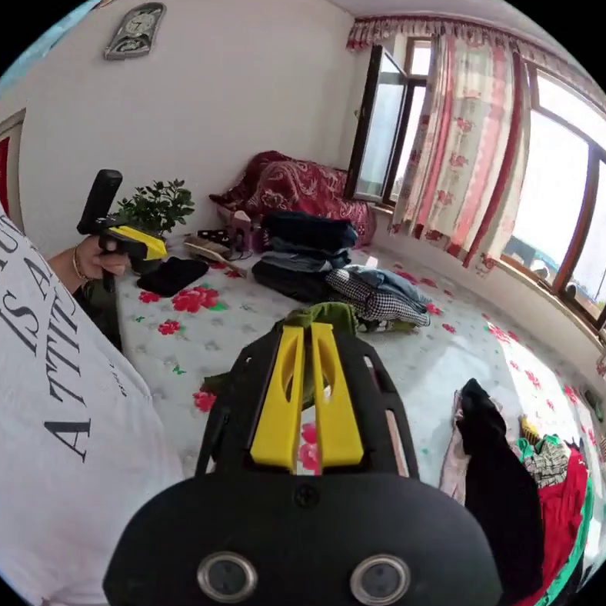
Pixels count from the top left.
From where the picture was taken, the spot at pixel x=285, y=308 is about 838 mm away.
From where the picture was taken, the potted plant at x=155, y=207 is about 846 mm away.
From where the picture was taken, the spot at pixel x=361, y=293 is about 740 mm away.
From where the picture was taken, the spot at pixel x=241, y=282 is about 969 mm away.
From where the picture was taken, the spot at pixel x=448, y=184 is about 1273 mm away.
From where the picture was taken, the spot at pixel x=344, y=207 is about 1596 mm away.
